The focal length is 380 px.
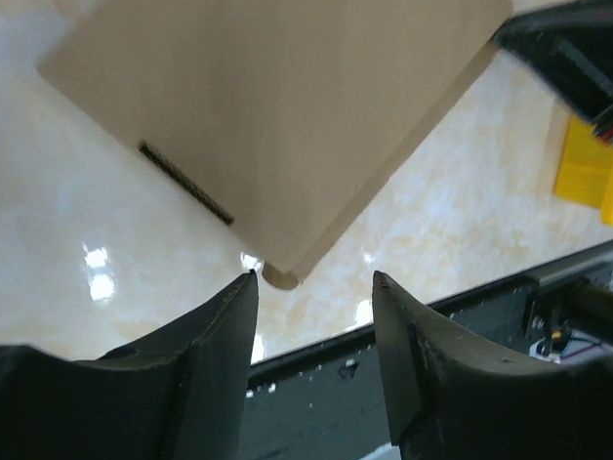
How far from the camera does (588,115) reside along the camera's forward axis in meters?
0.22

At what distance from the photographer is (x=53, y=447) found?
0.04m

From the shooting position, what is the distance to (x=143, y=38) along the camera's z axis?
15.2 centimetres

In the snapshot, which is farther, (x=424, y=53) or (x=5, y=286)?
(x=424, y=53)

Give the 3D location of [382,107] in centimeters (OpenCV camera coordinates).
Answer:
(3.8, -6.1, 19.0)

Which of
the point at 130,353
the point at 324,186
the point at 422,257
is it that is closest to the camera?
the point at 130,353

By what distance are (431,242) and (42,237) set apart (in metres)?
0.26

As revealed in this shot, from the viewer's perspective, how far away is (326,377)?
28.9 cm

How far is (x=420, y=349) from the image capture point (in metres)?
0.08

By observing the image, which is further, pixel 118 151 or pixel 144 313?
pixel 144 313

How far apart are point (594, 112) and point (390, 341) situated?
210 millimetres

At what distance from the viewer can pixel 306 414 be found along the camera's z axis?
28.7cm

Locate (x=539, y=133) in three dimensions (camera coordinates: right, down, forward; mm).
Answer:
(213, -88, 343)

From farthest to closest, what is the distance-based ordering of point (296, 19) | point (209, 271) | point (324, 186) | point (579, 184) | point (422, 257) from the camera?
1. point (579, 184)
2. point (422, 257)
3. point (209, 271)
4. point (324, 186)
5. point (296, 19)

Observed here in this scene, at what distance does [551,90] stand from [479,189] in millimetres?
105

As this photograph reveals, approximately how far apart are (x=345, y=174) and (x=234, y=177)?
56mm

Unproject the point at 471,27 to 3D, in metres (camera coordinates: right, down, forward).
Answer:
(0.090, -0.110, 0.205)

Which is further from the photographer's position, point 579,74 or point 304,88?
point 579,74

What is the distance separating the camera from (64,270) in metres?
0.18

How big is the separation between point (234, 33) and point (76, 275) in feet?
0.43

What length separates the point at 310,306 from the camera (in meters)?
0.26

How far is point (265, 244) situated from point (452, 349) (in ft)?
0.42

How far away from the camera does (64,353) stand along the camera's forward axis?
0.616 ft
